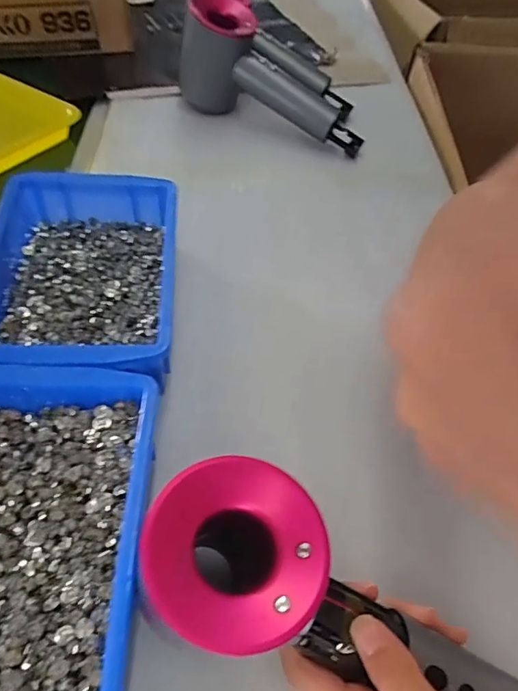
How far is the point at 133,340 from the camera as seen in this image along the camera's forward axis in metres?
0.348

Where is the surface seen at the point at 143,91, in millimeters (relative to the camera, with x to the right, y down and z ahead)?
(-144, -308, 642)

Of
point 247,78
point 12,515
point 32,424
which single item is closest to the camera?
point 12,515

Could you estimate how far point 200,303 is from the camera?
0.447m

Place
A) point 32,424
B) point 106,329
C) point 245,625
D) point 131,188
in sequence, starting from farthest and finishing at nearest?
point 131,188 > point 106,329 > point 32,424 > point 245,625

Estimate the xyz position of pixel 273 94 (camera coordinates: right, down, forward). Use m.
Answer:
(0.017, -0.285, 0.599)

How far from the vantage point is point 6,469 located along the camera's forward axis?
273mm

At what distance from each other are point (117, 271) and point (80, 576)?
0.246 metres

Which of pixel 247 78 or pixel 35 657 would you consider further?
pixel 247 78

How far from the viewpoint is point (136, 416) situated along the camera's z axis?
286mm

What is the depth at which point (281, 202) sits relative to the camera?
1.770 ft

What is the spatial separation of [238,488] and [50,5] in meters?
0.725

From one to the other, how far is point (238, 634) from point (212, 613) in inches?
0.49

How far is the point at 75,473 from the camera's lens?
0.270m

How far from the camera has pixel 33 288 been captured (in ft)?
1.233

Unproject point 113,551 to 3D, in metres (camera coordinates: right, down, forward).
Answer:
(-0.076, 0.110, 0.237)

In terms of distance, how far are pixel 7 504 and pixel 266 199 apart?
39.9 cm

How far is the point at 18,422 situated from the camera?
293 mm

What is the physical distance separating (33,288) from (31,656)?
0.259 m

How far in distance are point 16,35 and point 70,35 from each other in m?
0.070

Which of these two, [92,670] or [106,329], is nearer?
[92,670]

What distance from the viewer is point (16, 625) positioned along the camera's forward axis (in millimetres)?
218

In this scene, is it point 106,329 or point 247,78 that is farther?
point 247,78
